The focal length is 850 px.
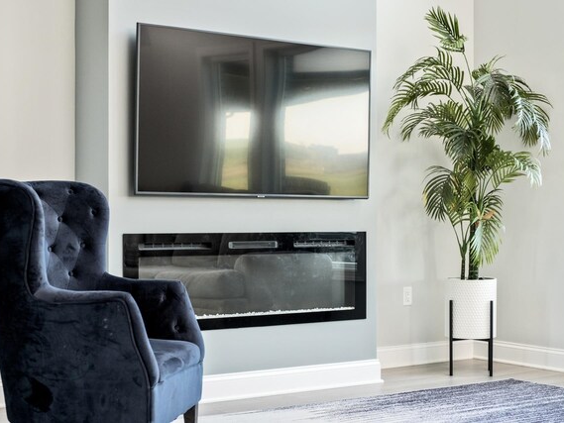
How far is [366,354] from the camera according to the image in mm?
4902

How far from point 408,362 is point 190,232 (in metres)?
1.97

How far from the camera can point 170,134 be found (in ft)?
13.8

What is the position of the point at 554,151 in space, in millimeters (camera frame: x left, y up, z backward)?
(-1719, 381, -5398)

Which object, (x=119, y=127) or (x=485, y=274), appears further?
(x=485, y=274)

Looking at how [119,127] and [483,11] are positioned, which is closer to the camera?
[119,127]

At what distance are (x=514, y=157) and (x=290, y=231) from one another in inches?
57.2

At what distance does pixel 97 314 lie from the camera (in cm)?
286

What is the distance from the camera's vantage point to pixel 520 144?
5.56 metres

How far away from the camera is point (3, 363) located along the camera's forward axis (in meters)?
3.02

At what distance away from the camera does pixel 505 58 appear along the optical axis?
5.78 metres

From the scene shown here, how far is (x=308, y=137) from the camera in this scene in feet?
15.3

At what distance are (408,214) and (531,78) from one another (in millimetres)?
1196

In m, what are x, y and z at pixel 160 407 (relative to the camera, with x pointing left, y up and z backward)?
(0.41, -0.66, -2.88)

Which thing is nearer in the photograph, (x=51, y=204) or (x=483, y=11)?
(x=51, y=204)

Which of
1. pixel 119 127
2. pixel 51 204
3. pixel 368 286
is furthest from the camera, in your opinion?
pixel 368 286

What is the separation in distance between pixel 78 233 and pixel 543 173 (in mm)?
3204

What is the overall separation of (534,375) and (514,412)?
114 centimetres

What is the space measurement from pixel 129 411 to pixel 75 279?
2.67 feet

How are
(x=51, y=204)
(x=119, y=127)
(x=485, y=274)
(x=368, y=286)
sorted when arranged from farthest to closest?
(x=485, y=274) > (x=368, y=286) > (x=119, y=127) > (x=51, y=204)

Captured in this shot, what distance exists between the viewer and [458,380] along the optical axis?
16.3 feet

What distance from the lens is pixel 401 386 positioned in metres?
4.78

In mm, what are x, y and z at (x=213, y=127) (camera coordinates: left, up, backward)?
(347, 428, -4338)
